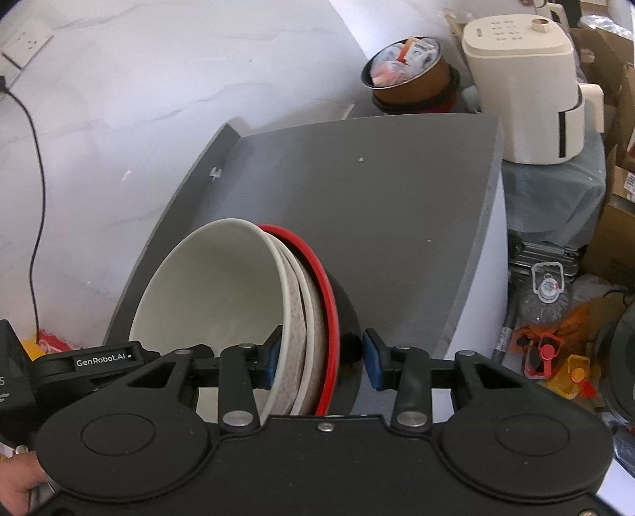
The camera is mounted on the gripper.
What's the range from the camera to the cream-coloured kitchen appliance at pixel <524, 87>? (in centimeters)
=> 32.0 centimeters, roughly.
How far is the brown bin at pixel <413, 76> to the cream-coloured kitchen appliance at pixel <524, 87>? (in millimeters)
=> Just about 317 millimeters.
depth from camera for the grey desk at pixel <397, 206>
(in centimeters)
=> About 27.1 centimeters.
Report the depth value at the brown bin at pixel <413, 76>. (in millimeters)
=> Close to 571 millimeters.
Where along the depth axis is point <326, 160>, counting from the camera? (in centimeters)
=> I'd estimate 36.6 centimeters.
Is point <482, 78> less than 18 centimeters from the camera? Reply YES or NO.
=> NO.
